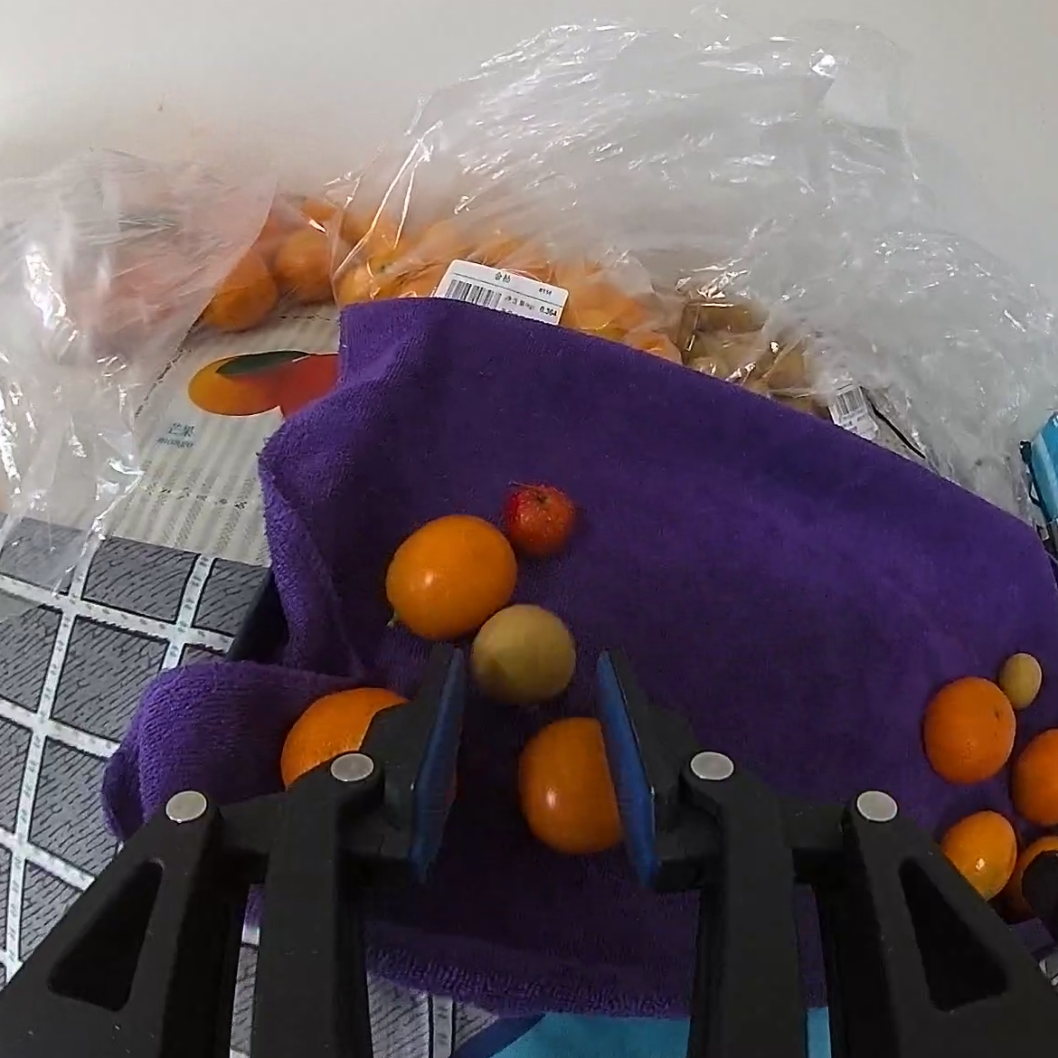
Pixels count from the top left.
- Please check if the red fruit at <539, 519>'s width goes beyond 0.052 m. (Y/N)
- N.
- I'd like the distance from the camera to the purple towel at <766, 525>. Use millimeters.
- 209 mm.
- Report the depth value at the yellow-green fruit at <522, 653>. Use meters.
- 0.130 m.
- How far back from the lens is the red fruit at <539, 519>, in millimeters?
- 168 mm.
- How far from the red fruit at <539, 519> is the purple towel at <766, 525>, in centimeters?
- 10.1 cm.
